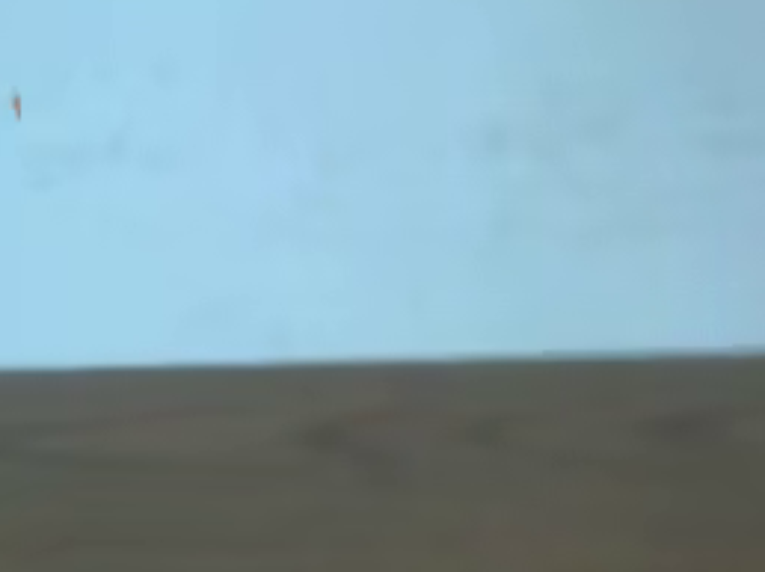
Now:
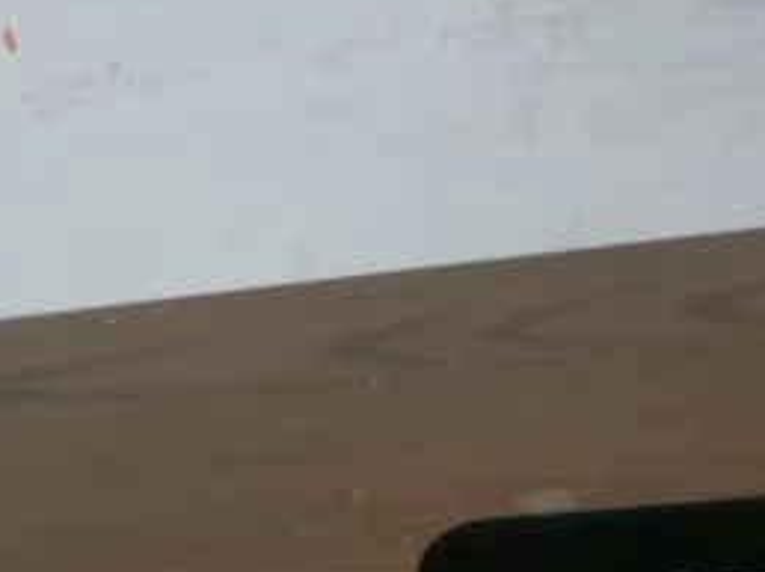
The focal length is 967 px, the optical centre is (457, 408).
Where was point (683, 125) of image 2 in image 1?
[657, 252]
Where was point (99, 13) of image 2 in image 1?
[108, 90]
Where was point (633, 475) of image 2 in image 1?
out of view
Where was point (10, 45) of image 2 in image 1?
[15, 111]
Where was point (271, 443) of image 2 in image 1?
[232, 525]
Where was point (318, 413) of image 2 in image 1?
[282, 499]
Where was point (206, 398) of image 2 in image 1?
[170, 473]
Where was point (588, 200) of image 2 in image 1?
[561, 312]
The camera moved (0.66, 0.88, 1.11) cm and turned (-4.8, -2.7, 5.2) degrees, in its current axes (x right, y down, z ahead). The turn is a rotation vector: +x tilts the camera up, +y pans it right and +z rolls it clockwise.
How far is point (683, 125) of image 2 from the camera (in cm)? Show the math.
Match in image 1: (657, 252)
Lens distortion: small
Without the rotation = (657, 252) rotated by (4.8, 2.7, -5.2) degrees = (690, 145)
Disparity in y = 145 - 125 = 20 px
Pixels from centre = 145 - 408 = -263 px
Depth = (focal length * move down - pixels from centre * move ahead) / disparity = (967 * 0.88 - (-263) * 1.11) / 20 = (850.96 - (-291.93)) / 20 = 1142.89 / 20 = 57.1 cm
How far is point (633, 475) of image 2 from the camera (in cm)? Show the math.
Match in image 1: out of view, so can't triangulate
Depth ≈ 40.3 cm
